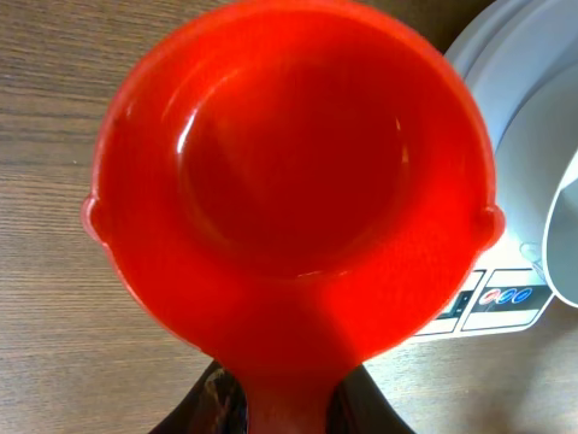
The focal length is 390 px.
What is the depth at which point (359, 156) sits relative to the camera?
0.094m

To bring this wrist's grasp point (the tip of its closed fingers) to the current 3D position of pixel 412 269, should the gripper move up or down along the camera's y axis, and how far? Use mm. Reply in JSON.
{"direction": "up", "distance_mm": 21}

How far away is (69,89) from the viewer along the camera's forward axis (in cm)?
16.2

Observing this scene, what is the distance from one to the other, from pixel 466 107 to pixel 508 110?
12.5 cm

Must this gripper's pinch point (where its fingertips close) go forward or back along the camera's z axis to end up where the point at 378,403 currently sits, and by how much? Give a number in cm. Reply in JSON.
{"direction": "back", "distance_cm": 3.3}

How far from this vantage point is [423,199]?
92 mm

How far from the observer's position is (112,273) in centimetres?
19.9

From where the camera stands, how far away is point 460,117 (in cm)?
7.7

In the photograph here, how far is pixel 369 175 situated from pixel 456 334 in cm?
22.4

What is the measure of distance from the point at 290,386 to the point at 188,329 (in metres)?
0.025

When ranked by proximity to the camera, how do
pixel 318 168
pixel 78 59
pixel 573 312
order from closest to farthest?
pixel 318 168 < pixel 78 59 < pixel 573 312

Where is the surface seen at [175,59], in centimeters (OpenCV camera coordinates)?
(-2.1, -2.9, 7.3)

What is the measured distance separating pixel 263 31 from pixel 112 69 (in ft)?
0.378

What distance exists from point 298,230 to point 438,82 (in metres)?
0.048

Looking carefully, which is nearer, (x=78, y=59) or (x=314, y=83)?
(x=314, y=83)

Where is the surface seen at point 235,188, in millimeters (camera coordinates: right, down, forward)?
(-13, -7, 97)

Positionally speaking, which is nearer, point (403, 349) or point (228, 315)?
point (228, 315)

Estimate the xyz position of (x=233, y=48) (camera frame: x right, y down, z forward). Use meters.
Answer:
(-0.011, -0.033, 0.078)

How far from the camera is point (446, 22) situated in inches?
7.65

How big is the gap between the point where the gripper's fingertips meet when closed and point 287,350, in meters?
0.014

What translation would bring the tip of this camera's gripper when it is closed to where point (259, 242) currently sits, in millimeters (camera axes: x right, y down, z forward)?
(-8, -27, 6)

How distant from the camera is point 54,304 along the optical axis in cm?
19.7

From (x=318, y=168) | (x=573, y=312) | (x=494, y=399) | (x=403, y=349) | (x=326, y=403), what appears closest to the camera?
(x=326, y=403)

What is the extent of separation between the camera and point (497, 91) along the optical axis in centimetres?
17.4

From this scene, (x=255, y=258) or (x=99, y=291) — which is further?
(x=99, y=291)

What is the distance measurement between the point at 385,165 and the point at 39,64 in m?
0.145

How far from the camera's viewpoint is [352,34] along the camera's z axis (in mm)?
73
